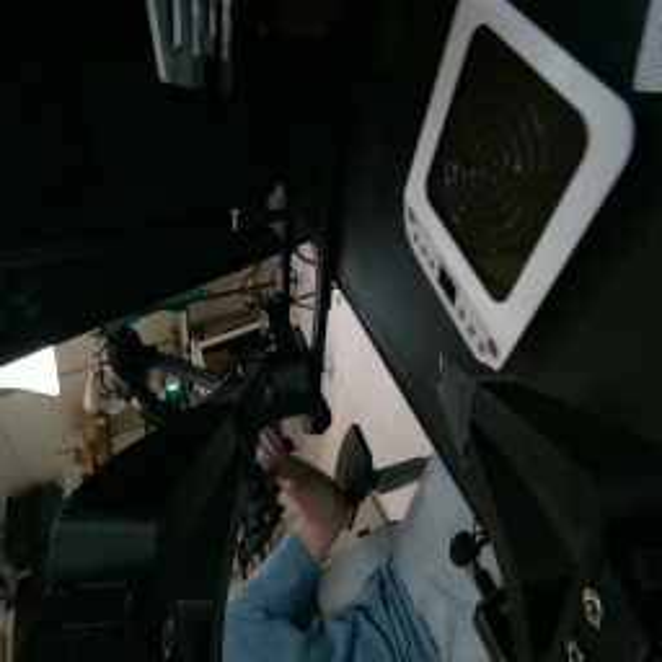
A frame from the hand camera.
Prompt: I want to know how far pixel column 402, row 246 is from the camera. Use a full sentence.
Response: By my estimate, pixel column 402, row 246 is 46.0 centimeters from the camera.

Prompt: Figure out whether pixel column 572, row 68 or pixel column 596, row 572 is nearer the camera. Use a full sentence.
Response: In this photo, of pixel column 596, row 572 and pixel column 572, row 68, the one closer to the camera is pixel column 596, row 572.

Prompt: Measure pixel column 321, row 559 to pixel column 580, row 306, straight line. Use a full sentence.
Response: Measured point to point, pixel column 321, row 559 and pixel column 580, row 306 are 69.0 centimeters apart.

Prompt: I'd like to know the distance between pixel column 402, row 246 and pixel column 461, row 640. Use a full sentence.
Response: From pixel column 402, row 246 to pixel column 461, row 640 it is 51.6 centimeters.

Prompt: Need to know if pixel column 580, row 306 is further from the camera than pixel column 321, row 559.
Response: No.

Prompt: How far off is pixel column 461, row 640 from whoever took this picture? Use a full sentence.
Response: The camera sees pixel column 461, row 640 at a depth of 66.5 centimeters.

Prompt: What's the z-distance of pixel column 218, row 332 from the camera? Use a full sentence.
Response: Pixel column 218, row 332 is at a depth of 334.0 centimeters.

